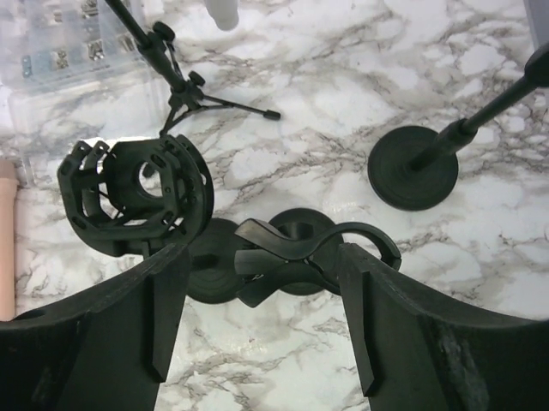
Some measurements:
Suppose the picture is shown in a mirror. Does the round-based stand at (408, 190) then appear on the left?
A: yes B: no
A: yes

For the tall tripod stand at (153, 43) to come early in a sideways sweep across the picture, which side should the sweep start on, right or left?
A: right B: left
B: left

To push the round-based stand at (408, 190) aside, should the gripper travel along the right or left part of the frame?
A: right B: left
A: right

